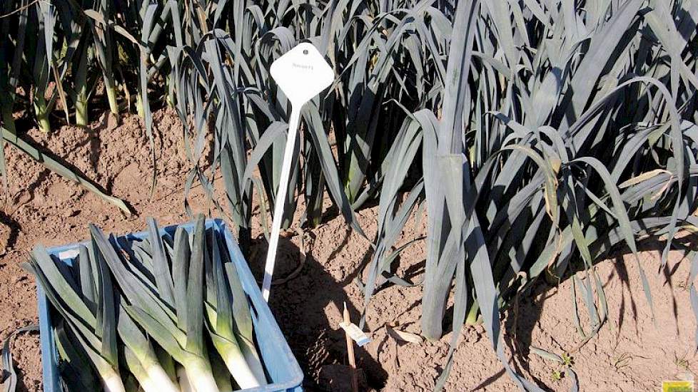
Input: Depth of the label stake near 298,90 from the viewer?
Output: around 2.29 m
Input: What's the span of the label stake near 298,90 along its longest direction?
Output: around 0.56 m
